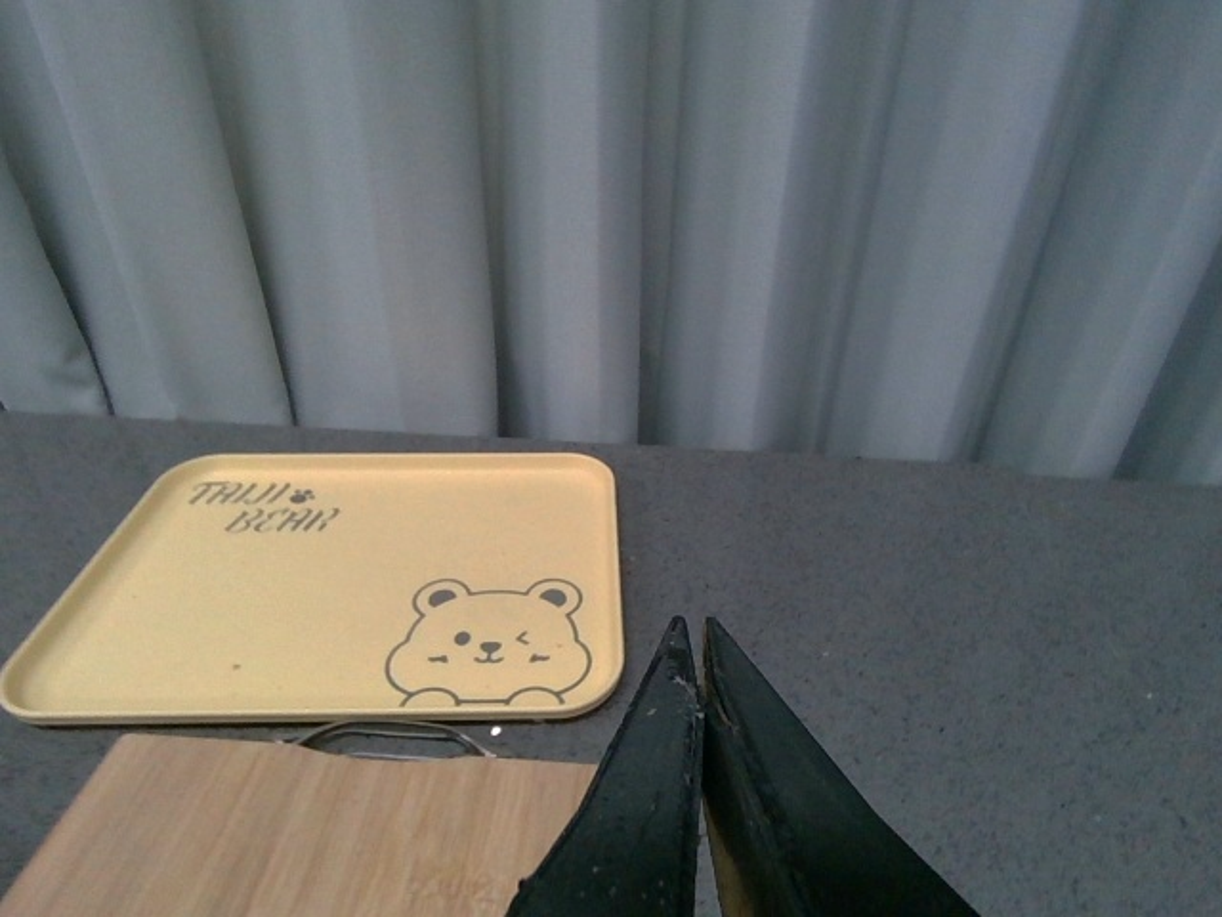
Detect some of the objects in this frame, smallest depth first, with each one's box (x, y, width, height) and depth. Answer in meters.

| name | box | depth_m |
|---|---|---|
| wooden cutting board | [0, 736, 596, 181] | 0.305 |
| yellow bear tray | [0, 453, 622, 271] | 0.447 |
| gray curtain | [0, 0, 1222, 481] | 0.503 |

